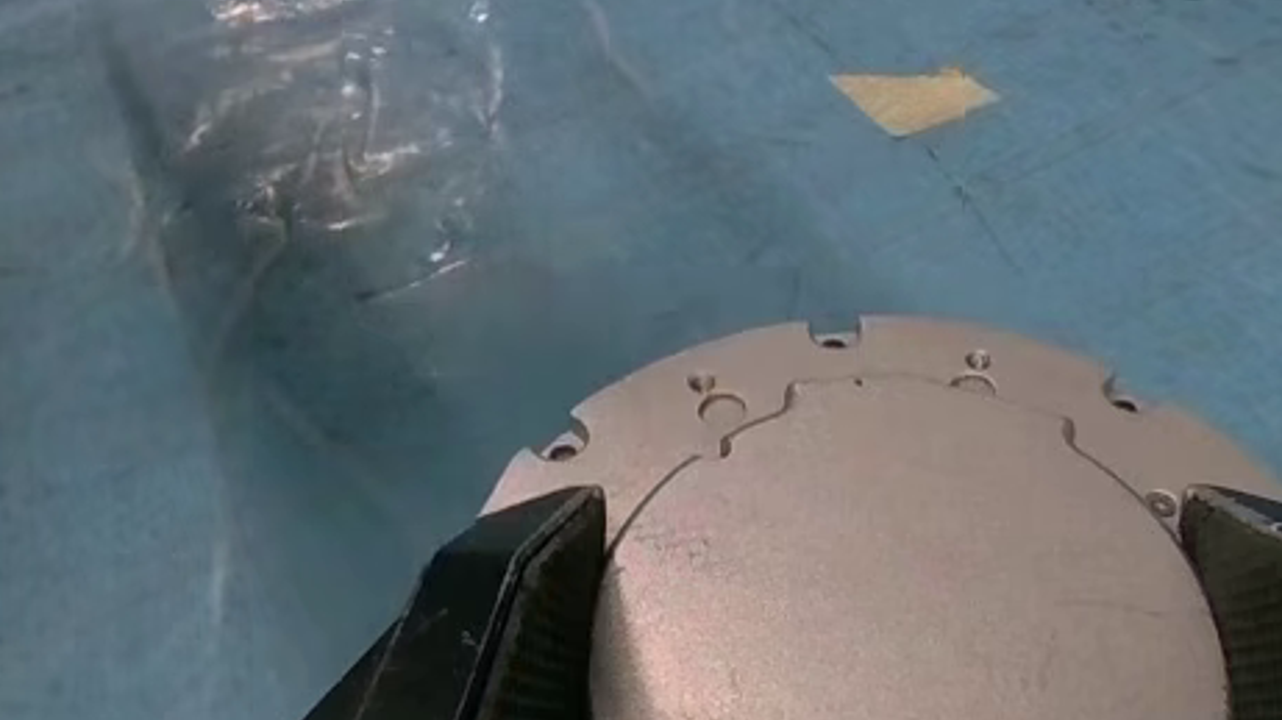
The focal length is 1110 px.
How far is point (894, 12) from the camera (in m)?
0.25
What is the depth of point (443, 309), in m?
0.20
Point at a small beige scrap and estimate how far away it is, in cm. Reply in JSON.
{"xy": [907, 107], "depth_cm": 22.8}
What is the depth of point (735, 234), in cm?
20.6
